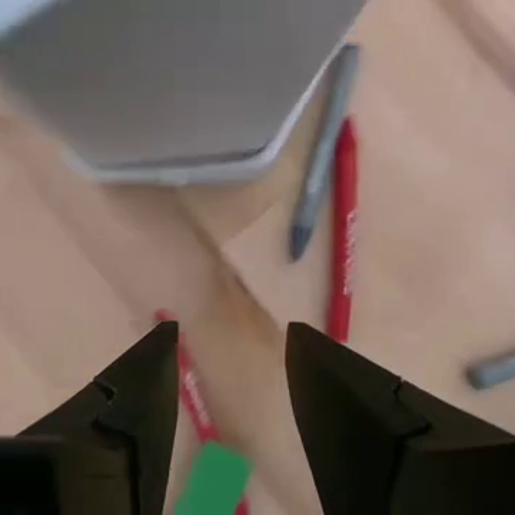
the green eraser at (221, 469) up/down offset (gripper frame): down: 7.8 cm
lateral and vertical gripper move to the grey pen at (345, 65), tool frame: right: 4.9 cm and up: 6.3 cm
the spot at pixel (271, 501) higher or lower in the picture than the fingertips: lower
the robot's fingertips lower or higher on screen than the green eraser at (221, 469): higher
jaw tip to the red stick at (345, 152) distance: 10.5 cm
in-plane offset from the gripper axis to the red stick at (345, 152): right: 4.9 cm and up: 3.1 cm
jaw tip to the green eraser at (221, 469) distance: 8.7 cm
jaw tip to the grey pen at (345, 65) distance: 12.9 cm
